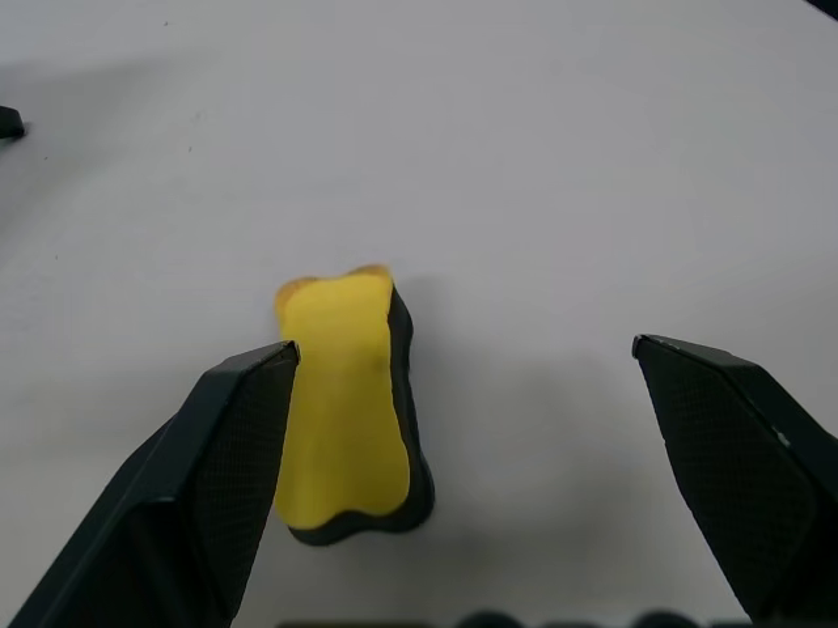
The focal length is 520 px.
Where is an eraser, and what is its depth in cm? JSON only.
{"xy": [343, 412], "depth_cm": 12.5}
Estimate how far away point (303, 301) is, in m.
0.144
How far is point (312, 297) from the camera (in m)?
0.145
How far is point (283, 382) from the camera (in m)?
0.095
